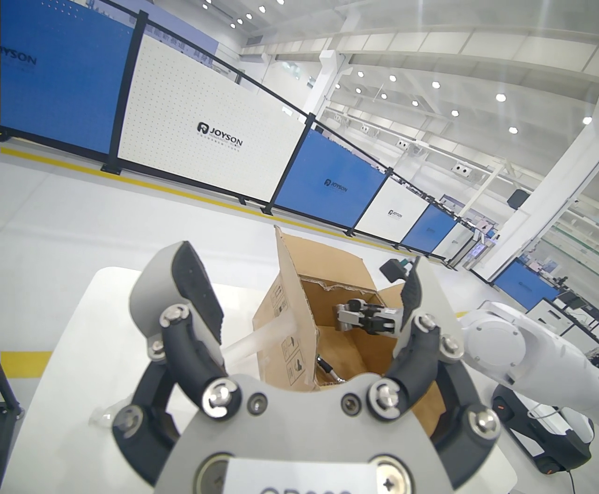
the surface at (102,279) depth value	0.43 meters
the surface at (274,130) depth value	2.16 meters
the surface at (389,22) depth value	6.89 meters
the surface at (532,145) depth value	6.23 meters
